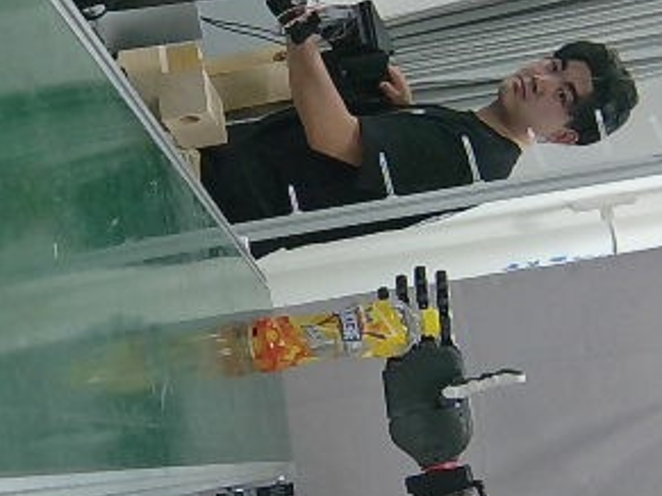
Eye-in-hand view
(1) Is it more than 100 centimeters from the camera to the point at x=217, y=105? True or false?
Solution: true
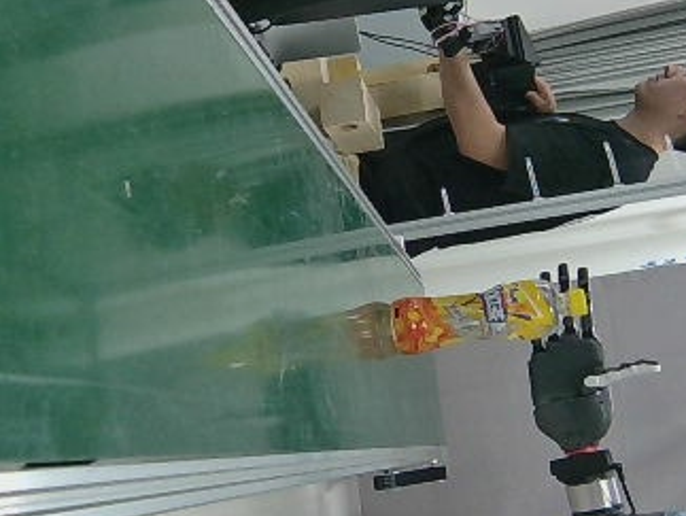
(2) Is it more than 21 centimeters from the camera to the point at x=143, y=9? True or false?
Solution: true
